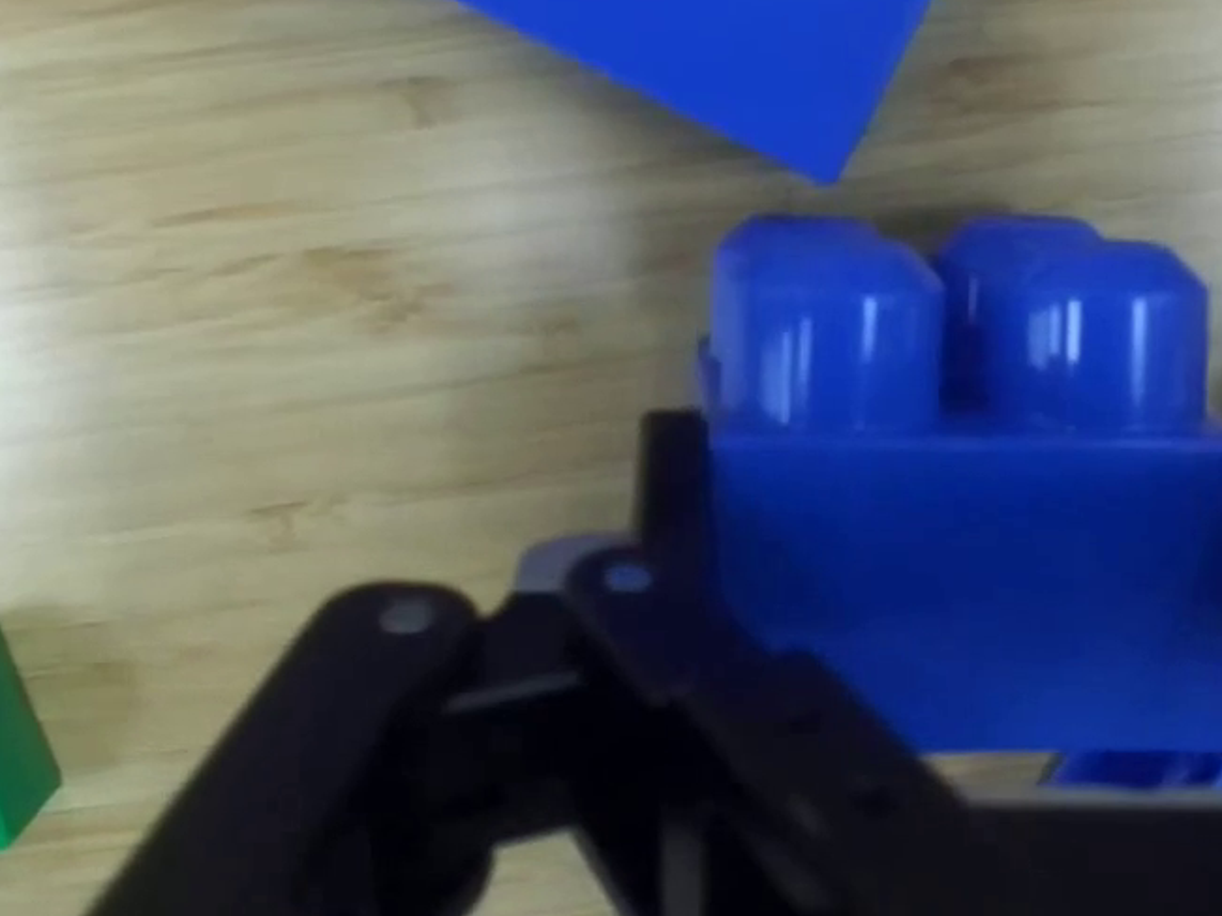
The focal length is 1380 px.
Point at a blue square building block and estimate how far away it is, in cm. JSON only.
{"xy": [982, 483], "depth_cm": 14.8}
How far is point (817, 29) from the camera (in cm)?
17.3
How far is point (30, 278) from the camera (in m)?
0.206
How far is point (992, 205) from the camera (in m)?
0.208
